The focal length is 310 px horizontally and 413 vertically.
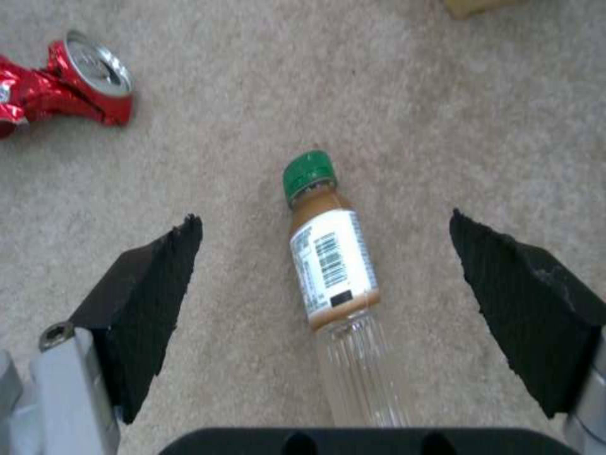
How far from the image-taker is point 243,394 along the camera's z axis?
0.746ft

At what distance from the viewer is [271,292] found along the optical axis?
24.5 cm

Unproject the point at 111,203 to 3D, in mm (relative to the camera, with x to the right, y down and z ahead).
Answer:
(-163, -15, 259)

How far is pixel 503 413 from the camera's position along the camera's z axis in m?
0.230

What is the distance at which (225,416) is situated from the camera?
0.734ft

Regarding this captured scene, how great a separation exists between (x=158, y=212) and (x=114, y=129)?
0.075 meters

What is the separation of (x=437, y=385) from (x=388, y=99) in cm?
19.1

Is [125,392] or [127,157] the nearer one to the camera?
[125,392]

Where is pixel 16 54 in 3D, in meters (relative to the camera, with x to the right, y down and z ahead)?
(-0.270, -0.122, 0.289)

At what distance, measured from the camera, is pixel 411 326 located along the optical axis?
0.244m

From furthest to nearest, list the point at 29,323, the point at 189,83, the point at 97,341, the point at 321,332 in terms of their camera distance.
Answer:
the point at 189,83
the point at 29,323
the point at 321,332
the point at 97,341

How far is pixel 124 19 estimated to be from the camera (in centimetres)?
30.2

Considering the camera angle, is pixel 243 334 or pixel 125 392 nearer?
pixel 125 392

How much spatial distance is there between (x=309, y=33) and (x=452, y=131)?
15.4 cm

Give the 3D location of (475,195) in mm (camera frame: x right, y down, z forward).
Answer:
(152, -21, 271)

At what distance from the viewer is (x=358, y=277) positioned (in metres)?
0.201

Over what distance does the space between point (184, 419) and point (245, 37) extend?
0.847 feet

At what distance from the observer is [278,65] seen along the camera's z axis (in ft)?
0.966

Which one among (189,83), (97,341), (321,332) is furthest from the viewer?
(189,83)

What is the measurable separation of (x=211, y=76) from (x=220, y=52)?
2.1 cm

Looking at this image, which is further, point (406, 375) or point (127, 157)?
point (127, 157)

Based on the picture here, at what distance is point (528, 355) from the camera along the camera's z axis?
87 mm

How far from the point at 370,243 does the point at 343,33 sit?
0.162m
